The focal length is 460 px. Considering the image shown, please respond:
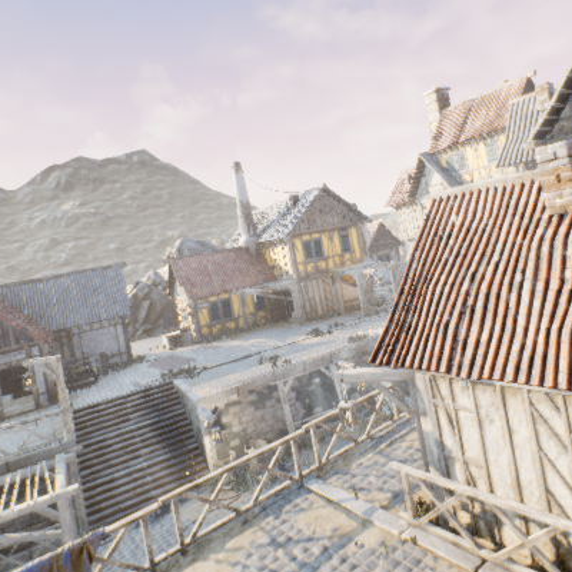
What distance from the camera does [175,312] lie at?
38.7m

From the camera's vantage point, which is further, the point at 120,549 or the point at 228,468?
the point at 120,549

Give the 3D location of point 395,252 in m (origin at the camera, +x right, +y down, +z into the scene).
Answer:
(11.51, -3.70, 47.57)

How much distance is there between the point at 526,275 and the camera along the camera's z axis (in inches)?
295

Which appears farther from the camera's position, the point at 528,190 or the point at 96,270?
the point at 96,270

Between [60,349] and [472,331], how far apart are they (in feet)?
83.3

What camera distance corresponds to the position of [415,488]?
1001cm

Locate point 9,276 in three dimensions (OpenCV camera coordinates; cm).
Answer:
(-4549, -193, 7683)

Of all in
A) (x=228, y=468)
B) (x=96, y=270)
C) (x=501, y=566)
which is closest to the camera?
(x=501, y=566)

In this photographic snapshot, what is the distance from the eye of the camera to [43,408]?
2210cm

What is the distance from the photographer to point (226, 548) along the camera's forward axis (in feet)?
30.7

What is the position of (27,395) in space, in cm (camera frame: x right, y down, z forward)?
(-1361, 562, 2532)

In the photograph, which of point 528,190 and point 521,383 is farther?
point 528,190

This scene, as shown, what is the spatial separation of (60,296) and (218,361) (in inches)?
420

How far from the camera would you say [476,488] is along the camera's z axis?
782 centimetres

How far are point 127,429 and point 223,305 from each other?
41.2ft

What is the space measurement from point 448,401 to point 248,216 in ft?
91.3

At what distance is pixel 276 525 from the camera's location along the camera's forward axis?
383 inches

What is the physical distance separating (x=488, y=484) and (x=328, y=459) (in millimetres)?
4620

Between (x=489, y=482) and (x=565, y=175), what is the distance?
5.17m

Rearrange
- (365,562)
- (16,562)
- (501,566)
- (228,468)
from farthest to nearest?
(16,562) → (228,468) → (365,562) → (501,566)

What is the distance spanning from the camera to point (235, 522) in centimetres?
1012

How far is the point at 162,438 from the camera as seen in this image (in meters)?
20.2
